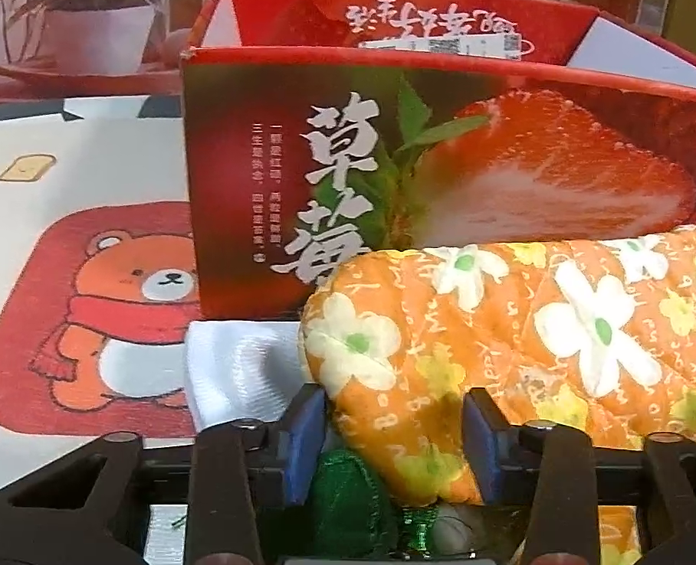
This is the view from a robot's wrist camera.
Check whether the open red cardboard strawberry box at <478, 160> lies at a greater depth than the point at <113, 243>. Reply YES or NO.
NO
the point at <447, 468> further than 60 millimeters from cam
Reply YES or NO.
YES
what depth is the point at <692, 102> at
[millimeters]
213 millimeters
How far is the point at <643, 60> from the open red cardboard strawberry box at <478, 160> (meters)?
0.22 meters
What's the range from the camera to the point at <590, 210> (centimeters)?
24 centimeters
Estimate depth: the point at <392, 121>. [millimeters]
204 millimeters
